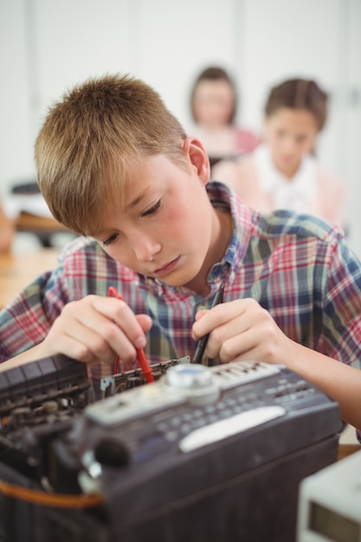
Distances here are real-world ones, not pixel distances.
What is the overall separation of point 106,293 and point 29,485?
65 centimetres

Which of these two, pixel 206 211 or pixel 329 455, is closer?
pixel 329 455

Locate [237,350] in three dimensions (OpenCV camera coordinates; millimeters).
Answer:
(60, 83, 723)

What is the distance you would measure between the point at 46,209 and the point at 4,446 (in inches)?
98.2

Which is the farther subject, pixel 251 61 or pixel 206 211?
pixel 251 61

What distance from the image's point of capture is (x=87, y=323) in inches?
29.5

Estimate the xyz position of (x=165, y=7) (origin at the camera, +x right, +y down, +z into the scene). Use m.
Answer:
(-0.11, -1.93, 5.05)

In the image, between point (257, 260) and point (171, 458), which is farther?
point (257, 260)

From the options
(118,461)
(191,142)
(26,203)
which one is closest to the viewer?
(118,461)

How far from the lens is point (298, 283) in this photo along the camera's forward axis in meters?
1.09

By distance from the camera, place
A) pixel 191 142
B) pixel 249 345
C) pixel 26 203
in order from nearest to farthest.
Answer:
pixel 249 345
pixel 191 142
pixel 26 203

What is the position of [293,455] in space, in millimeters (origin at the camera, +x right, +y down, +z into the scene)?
(94, 154, 573)

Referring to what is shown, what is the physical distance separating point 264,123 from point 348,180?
223 cm

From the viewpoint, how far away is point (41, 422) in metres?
0.59

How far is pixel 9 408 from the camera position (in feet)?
2.04

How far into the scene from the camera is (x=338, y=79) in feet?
16.3

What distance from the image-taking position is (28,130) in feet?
17.1

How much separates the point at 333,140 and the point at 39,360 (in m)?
4.67

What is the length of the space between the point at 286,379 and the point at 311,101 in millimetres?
2446

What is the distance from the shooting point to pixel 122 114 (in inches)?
36.9

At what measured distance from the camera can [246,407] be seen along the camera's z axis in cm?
56

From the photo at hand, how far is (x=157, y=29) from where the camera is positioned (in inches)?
201
